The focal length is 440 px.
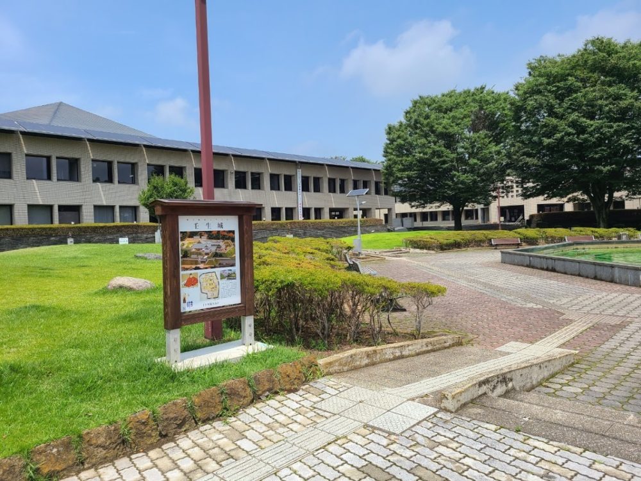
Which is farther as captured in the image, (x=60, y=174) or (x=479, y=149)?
(x=479, y=149)

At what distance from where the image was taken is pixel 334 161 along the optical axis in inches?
1951

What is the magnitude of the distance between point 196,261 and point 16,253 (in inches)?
744

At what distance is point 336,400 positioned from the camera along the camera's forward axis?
4410 mm

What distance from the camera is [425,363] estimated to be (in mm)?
5734

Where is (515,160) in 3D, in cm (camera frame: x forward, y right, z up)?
(3778, 1659, 681)

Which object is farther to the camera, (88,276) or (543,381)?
(88,276)

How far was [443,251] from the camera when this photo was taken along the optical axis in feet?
85.9

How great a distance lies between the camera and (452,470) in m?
3.11

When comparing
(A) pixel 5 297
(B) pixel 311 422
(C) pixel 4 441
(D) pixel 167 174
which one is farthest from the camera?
(D) pixel 167 174

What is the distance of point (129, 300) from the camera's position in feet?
29.7

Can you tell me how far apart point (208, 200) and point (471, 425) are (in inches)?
150

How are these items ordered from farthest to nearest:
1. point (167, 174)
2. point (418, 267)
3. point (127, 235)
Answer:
point (167, 174) > point (127, 235) > point (418, 267)

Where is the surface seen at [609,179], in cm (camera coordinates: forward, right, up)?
(3400, 2221, 465)

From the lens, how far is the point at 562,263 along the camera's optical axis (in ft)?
52.5

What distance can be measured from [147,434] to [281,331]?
10.6 feet

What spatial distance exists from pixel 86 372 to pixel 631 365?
6.95 m

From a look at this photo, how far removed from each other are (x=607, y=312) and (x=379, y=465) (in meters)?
8.82

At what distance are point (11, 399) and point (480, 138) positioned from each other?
135 ft

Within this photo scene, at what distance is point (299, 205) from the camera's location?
44.6 meters

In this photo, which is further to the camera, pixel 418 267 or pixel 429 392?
pixel 418 267

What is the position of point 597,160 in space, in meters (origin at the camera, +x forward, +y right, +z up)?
(33.59, 20.97, 6.05)

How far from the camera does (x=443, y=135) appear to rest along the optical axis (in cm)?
4066
